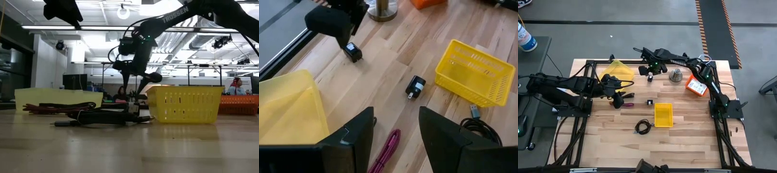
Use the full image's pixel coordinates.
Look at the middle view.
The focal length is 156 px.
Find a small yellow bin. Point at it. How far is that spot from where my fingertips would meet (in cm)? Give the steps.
Where the fingertips would meet: at (399, 114), depth ≈ 11.0 cm
Small yellow bin: at (475, 72), depth ≈ 41.2 cm
Ahead = object depth - fingertip depth = 41.2 - 11.0 = 30.2 cm
Right of the fingertips ≈ 23.1 cm
Down from the fingertips ≈ -6.1 cm
Straight-line distance = √(ahead² + right² + down²) = √(30.2² + 23.1² + (-6.1)²) = 38.5 cm
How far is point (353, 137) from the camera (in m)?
0.064
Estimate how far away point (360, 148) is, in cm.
6.7
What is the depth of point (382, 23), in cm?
48.0
